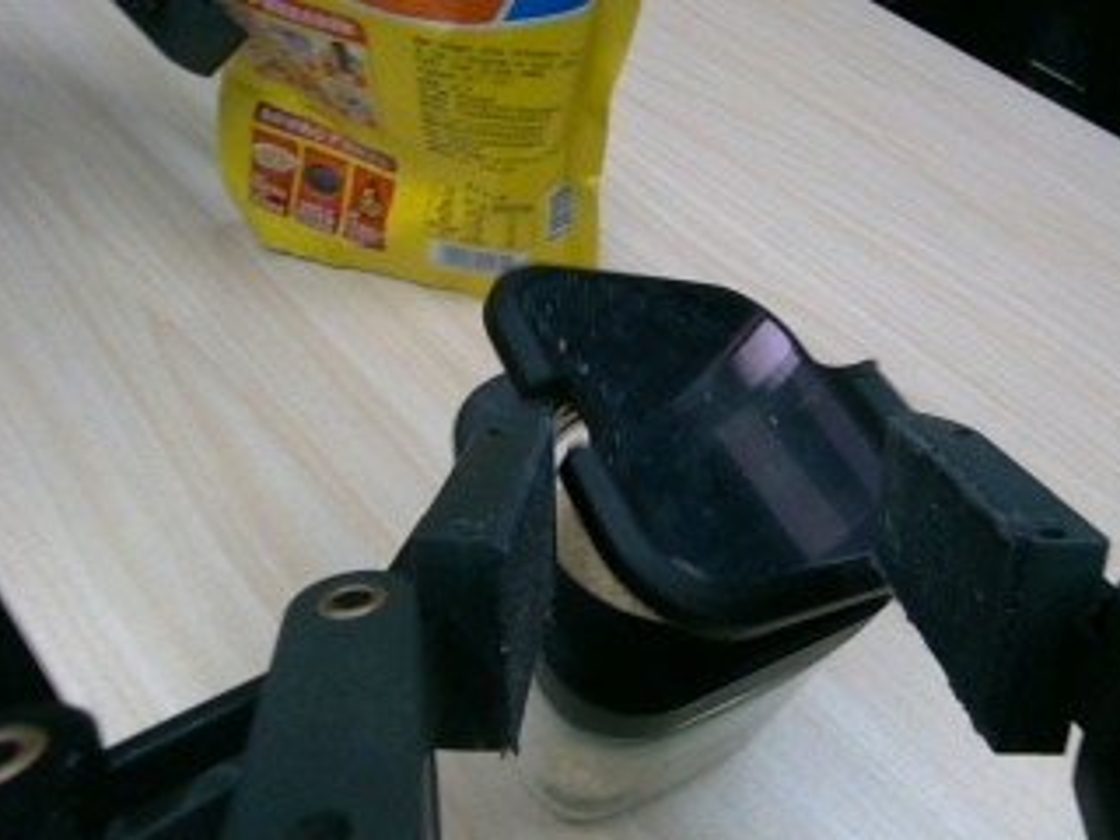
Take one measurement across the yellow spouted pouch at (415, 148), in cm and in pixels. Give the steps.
Actual size ≈ 13.1 cm
Edges: (222, 148), (603, 148)
Apparent size = 603 − 222 = 381 px
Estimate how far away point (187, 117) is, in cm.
31.6
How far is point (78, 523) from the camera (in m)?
0.200
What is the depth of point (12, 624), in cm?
18.2
